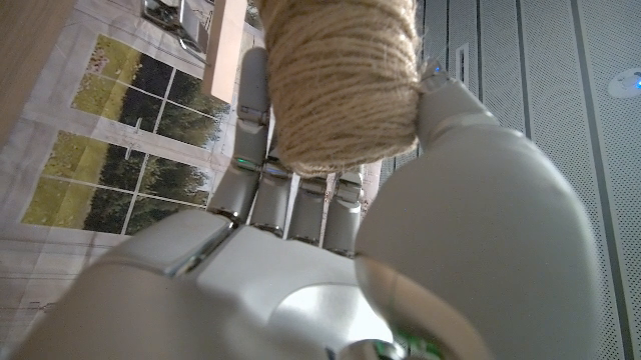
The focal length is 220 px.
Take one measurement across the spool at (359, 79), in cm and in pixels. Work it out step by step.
Physical size ≈ 5.9 cm
Endpoints: (269, 89), (417, 73)
Apparent size = √((417 − 269)² + (89 − 73)²) = 149 px
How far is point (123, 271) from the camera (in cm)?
5.2
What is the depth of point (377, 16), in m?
0.078
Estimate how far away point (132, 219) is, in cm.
43.1
